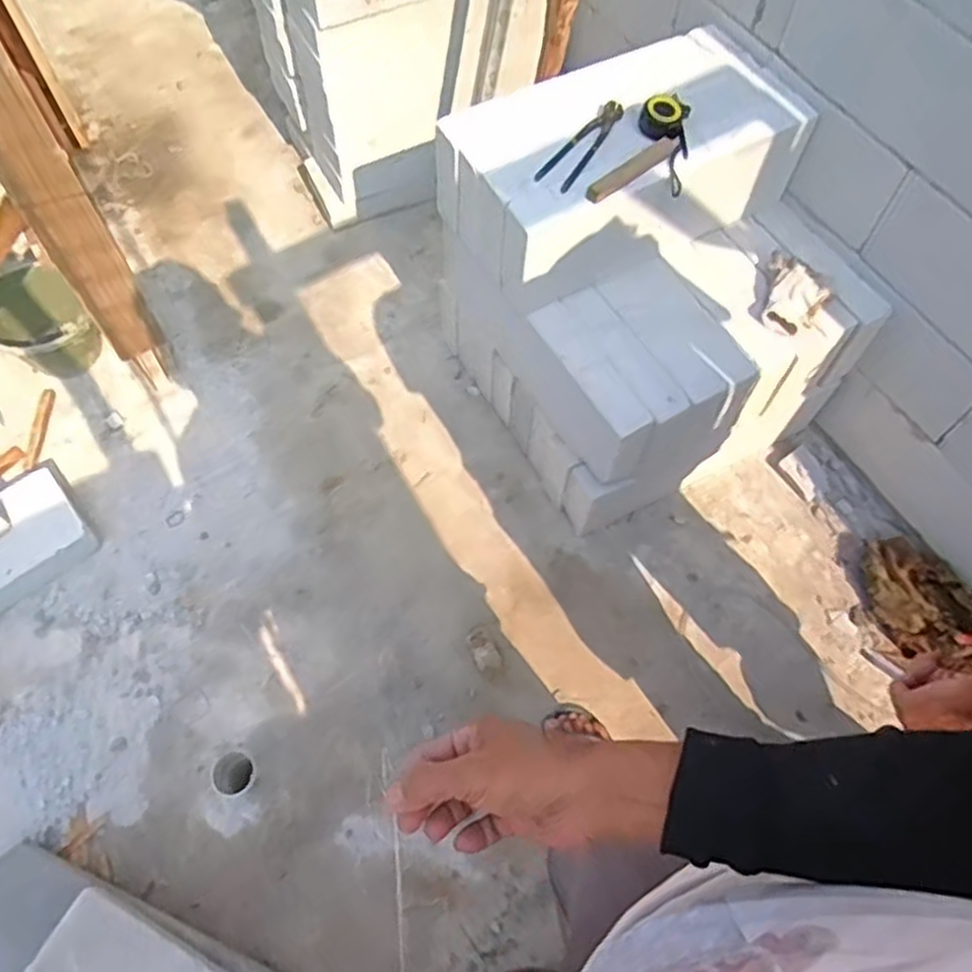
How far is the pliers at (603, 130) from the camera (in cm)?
131.1
